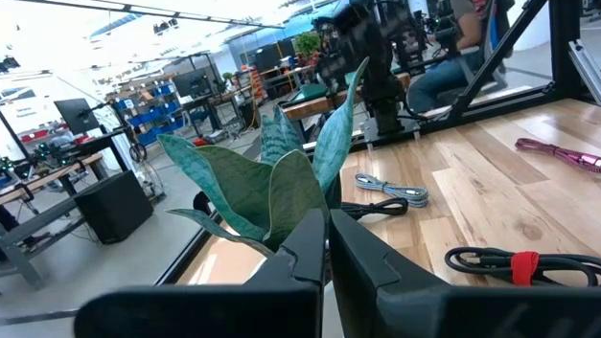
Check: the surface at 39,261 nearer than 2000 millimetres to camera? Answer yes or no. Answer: no
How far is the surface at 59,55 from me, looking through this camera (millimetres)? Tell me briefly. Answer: The surface at 59,55 has a depth from the camera of 4536 millimetres.
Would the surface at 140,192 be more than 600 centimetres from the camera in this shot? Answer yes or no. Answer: no
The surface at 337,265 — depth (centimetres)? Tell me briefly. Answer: From the lens, the surface at 337,265 is about 8.7 centimetres away.
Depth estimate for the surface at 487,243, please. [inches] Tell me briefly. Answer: Measured from the camera, the surface at 487,243 is 13.2 inches away.
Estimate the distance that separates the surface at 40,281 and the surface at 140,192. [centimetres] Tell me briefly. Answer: Going straight from the surface at 40,281 to the surface at 140,192 covers 112.8 centimetres.
